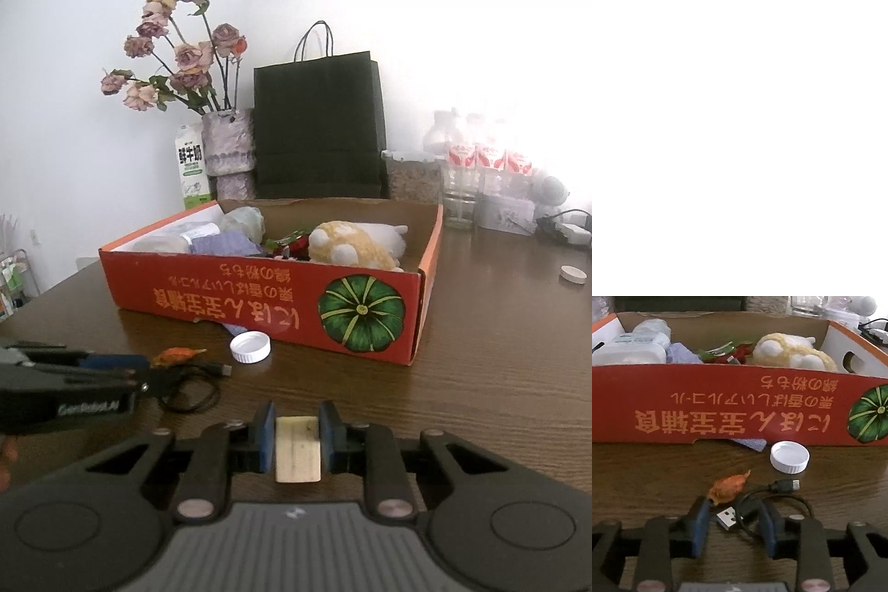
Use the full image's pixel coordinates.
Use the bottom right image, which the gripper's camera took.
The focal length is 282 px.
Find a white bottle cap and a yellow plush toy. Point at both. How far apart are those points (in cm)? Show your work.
White bottle cap: at (789, 457), depth: about 21.4 cm
Yellow plush toy: at (793, 351), depth: about 30.0 cm
Difference across the image: about 11.3 cm
Depth difference = 30.0 - 21.4 = 8.6 cm
Straight-line distance = sqrt(difference across the image^2 + depth difference^2) = sqrt(11.3^2 + 8.6^2) = 14.2 cm
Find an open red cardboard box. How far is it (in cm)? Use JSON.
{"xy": [699, 410], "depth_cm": 20.9}
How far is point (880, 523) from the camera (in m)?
0.172
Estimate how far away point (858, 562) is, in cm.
7.3
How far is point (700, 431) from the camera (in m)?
0.221
